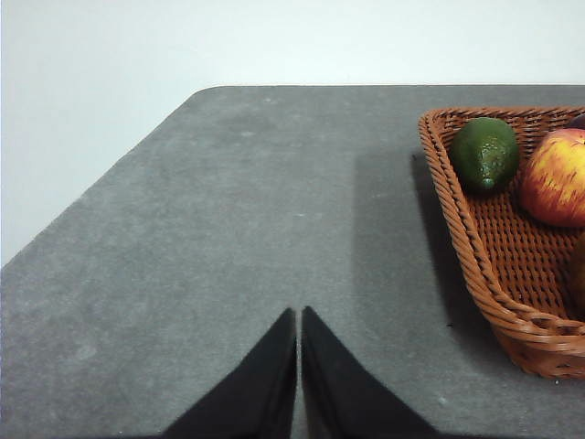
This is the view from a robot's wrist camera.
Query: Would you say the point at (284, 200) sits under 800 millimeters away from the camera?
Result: Yes.
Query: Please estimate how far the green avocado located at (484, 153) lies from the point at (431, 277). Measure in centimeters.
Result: They're about 12 centimeters apart.
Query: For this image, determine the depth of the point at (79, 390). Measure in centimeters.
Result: Estimated at 23 centimeters.
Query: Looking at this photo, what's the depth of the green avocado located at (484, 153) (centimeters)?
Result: 34 centimeters from the camera.
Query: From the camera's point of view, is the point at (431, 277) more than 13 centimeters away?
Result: Yes.
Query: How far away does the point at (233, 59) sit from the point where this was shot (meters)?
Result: Roughly 0.69 meters.
